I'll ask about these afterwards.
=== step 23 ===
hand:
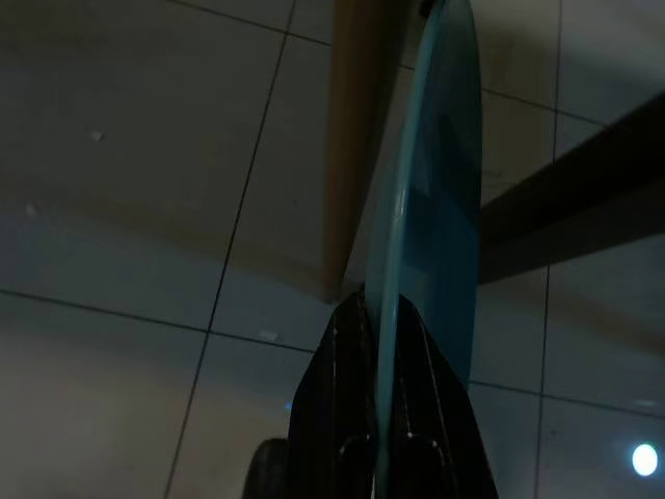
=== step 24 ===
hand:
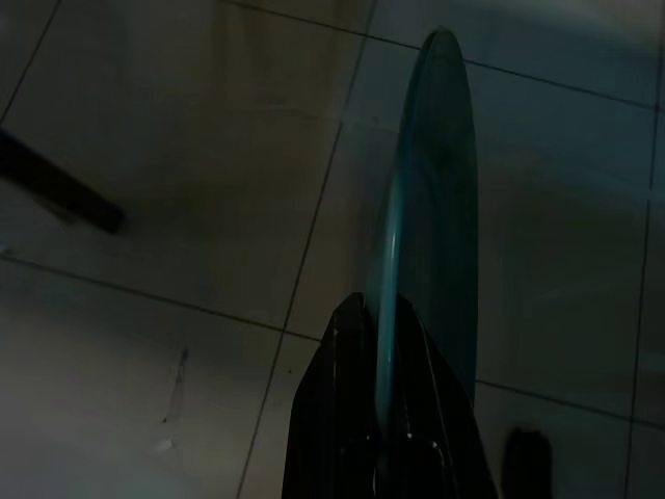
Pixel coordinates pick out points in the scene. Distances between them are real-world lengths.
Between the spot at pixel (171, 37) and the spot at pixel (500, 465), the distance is 945 mm.
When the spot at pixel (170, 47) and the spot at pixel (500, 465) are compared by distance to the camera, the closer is the spot at pixel (500, 465).
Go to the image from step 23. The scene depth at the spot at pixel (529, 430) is 713 mm.
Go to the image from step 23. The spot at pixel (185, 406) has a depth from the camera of 625 mm.
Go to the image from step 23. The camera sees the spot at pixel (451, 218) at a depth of 178 mm.
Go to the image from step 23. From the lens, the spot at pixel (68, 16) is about 852 mm away.
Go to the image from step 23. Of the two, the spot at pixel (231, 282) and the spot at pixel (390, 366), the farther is the spot at pixel (231, 282).
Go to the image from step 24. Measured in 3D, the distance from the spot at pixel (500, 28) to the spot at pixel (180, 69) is 640 mm.
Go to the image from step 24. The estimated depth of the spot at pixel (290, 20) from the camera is 808 mm.
